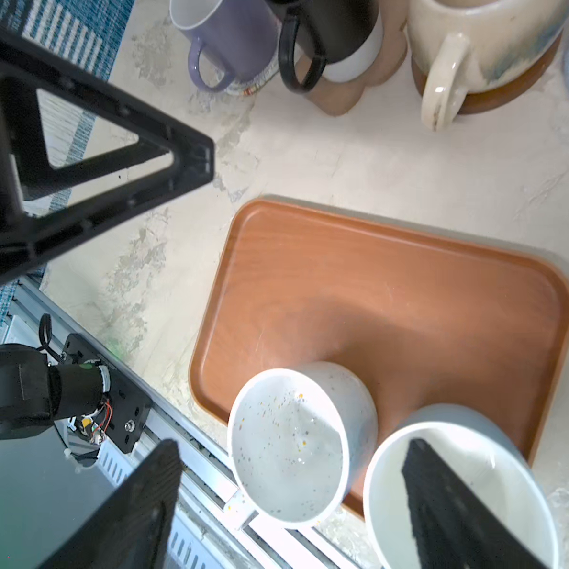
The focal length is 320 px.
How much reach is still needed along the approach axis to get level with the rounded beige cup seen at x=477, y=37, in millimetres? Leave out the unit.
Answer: 175
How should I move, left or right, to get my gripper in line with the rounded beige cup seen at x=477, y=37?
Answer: right
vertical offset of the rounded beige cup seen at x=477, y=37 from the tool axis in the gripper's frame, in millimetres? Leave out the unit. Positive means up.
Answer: 121
